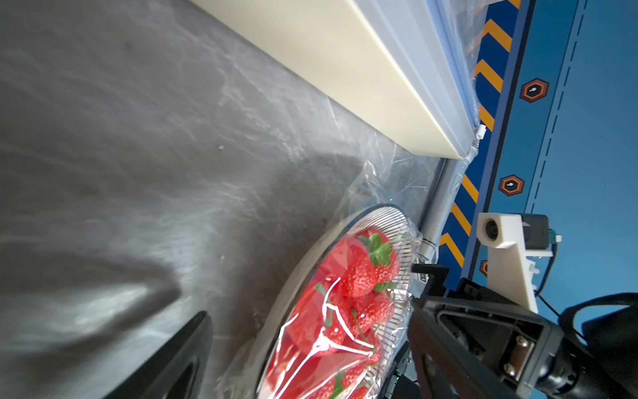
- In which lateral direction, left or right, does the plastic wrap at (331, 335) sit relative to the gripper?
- From what I can see, right.
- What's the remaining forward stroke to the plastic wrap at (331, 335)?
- Close to 0.025 meters.
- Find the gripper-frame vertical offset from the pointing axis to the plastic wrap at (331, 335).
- You'd move 0.047 meters down.
